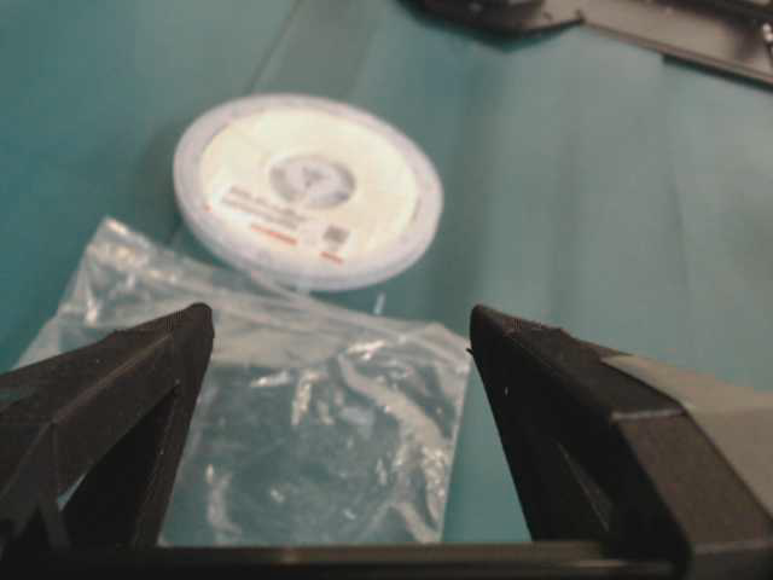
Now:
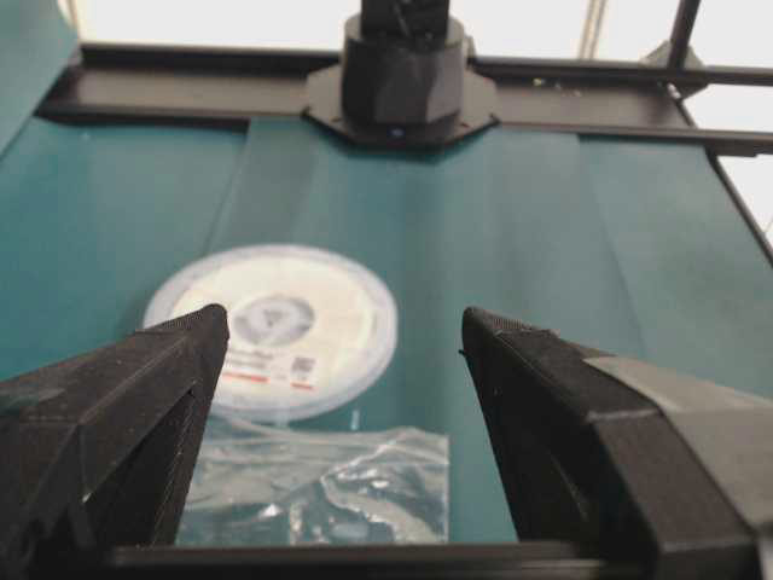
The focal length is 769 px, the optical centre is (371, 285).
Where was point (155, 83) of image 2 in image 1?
out of view
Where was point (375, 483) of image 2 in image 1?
[392, 374]
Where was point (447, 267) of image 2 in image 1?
[502, 165]
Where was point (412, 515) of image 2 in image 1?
[424, 414]
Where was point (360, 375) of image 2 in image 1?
[393, 258]
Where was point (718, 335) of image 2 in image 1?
[765, 299]
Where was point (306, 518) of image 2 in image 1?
[314, 394]
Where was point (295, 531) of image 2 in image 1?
[300, 405]
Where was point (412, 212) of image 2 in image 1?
[475, 98]
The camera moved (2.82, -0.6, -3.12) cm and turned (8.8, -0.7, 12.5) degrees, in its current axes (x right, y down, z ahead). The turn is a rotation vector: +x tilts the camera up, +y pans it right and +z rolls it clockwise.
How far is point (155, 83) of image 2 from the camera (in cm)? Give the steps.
Same point in image 1: out of view, so can't triangulate
Estimated depth ≈ 76.7 cm
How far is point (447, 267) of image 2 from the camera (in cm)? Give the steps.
Same point in image 1: (502, 165)
Lens distortion: small
Without the rotation = (502, 165) rotated by (-8.8, 0.7, -12.5) degrees = (494, 257)
Shift in x = 494 - 447 = 47 px
Pixels from centre = 494 - 371 = 123 px
Depth = (focal length · move right - pixels from centre · move ahead) / shift = (769 · 2.82 - 123 · (-3.12)) / 47 = (2168.58 - (-383.76)) / 47 = 2552.34 / 47 = 54.3 cm
